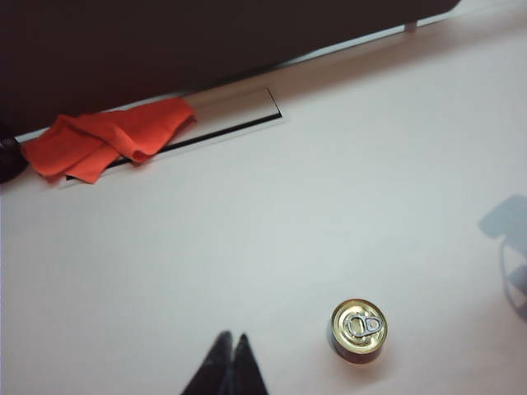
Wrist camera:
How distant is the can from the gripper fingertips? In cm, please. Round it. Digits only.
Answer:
27
